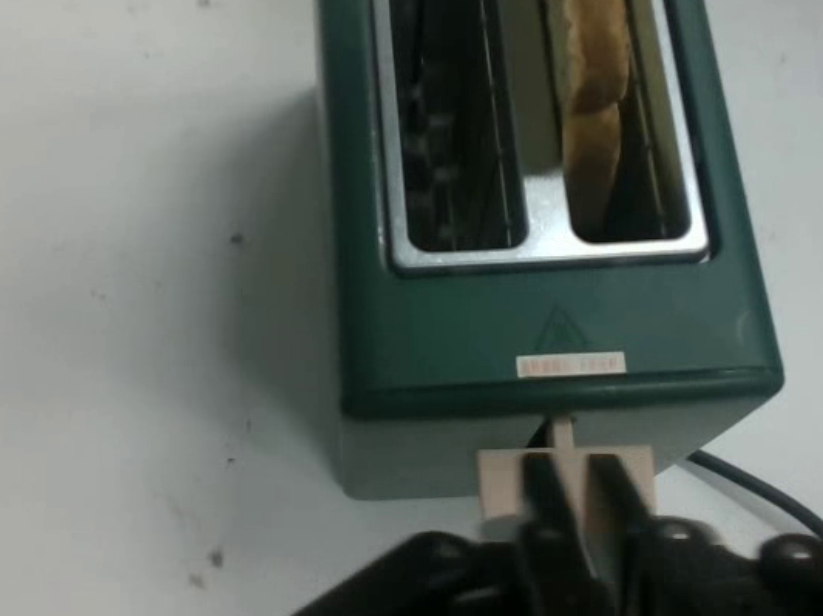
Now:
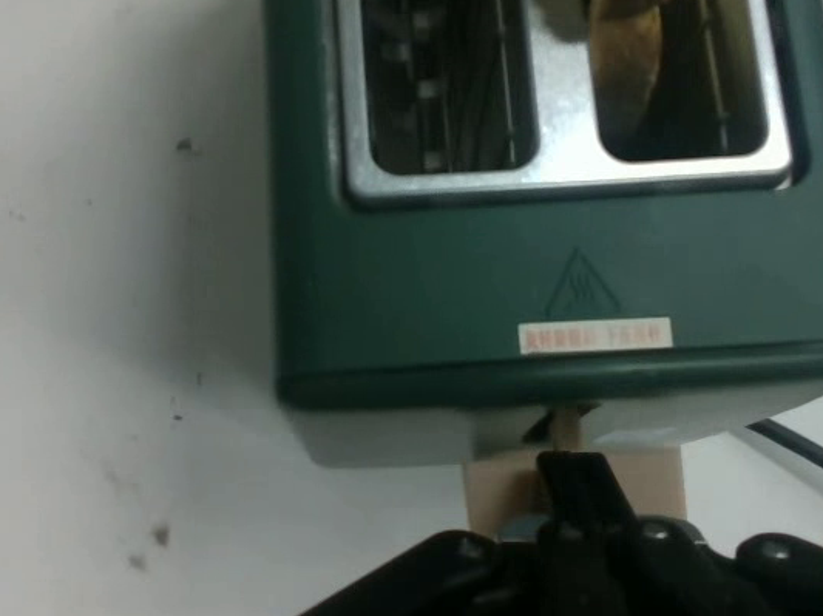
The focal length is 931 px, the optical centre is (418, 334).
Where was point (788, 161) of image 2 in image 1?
[706, 242]
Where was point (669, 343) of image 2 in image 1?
[623, 370]
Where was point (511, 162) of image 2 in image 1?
[508, 244]
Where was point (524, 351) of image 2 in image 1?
[520, 375]
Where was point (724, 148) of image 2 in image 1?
[663, 235]
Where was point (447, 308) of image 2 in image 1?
[464, 345]
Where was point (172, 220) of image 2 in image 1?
[226, 298]
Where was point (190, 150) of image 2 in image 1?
[241, 243]
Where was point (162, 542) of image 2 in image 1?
[218, 565]
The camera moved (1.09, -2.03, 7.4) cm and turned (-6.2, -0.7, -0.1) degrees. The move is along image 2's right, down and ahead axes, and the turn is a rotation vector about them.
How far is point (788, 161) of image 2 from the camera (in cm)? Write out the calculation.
Match in image 1: (706, 242)
Lens distortion: small
With the camera's turn undone = (706, 242) rotated by (6.2, 0.7, 0.1) degrees = (724, 139)
Parallax in x = 724 - 788 = -64 px
Pixels from centre = 724 - 418 = 306 px
Depth = (focal length * move right - pixels from centre * move ahead) / parallax = (931 * 1.09 - 306 * 7.4) / (-64) = (1014.79 - 2264.4) / (-64) = -1249.61 / (-64) = 19.5 cm
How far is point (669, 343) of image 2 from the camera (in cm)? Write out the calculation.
Match in image 1: (623, 370)
Lens distortion: small
With the camera's turn undone = (623, 370) rotated by (6.2, 0.7, 0.1) degrees = (635, 269)
Parallax in y = 269 - 343 = -74 px
Pixels from centre = 269 - 334 = -65 px
Depth = (focal length * move down - pixels from centre * move ahead) / parallax = (931 * (-2.03) - (-65) * 7.4) / (-74) = (-1889.93 - (-481)) / (-74) = -1408.93 / (-74) = 19.0 cm
